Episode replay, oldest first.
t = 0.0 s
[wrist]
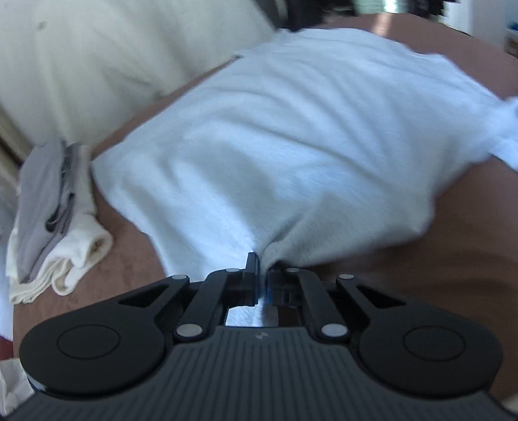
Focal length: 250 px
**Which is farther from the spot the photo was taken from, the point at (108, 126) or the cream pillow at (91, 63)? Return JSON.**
{"estimate": "point at (108, 126)"}

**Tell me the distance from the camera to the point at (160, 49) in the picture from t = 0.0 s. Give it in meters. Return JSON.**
{"estimate_m": 0.606}

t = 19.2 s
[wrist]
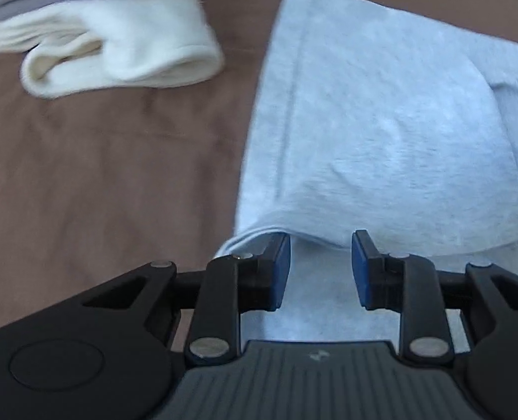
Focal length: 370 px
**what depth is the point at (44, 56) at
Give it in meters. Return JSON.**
{"estimate_m": 0.233}

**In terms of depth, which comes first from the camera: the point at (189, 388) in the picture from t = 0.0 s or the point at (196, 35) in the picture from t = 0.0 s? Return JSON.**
{"estimate": "point at (189, 388) in the picture from t = 0.0 s"}

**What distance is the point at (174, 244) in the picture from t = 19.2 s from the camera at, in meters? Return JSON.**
{"estimate_m": 0.210}

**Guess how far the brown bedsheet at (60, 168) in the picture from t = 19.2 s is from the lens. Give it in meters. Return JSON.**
{"estimate_m": 0.229}

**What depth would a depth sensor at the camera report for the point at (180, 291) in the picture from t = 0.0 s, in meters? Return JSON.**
{"estimate_m": 0.084}

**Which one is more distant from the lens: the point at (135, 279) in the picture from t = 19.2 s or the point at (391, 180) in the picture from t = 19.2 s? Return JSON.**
{"estimate": "point at (391, 180) in the picture from t = 19.2 s"}

